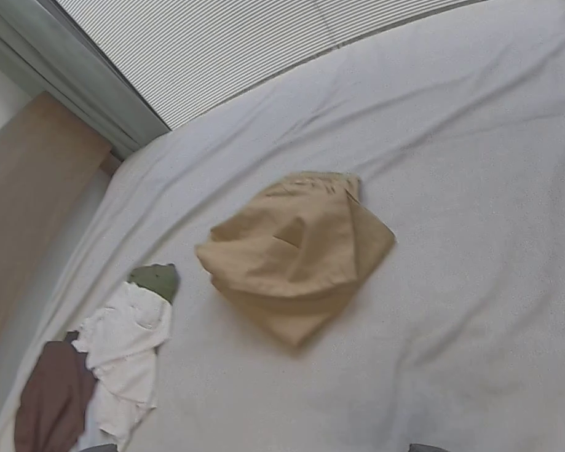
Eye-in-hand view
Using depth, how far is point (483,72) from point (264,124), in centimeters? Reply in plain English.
A string stretched from point (483,72) to point (264,124) would measure 51.4 cm.
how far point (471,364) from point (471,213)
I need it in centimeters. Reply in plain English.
The Euclidean distance from point (471,364) to point (471,213) measures 19.0 cm.
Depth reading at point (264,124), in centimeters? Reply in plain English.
The picture puts point (264,124) at a depth of 82.9 cm.
